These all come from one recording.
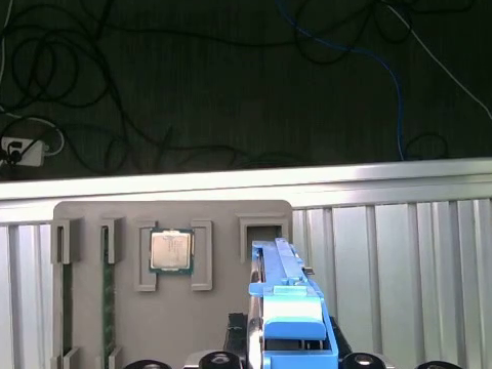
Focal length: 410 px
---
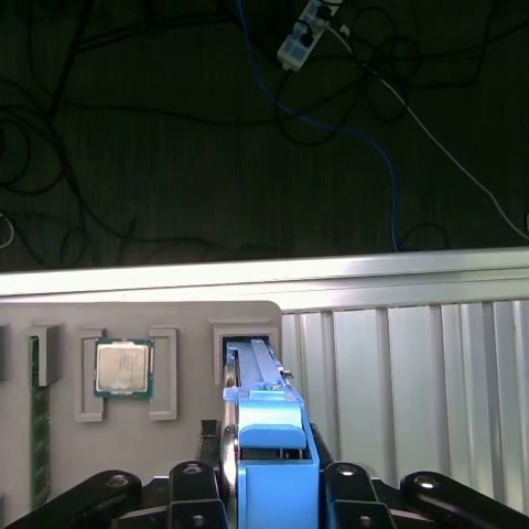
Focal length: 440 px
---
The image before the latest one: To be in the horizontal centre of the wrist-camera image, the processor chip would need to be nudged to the right.
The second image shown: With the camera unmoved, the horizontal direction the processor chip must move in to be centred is right.
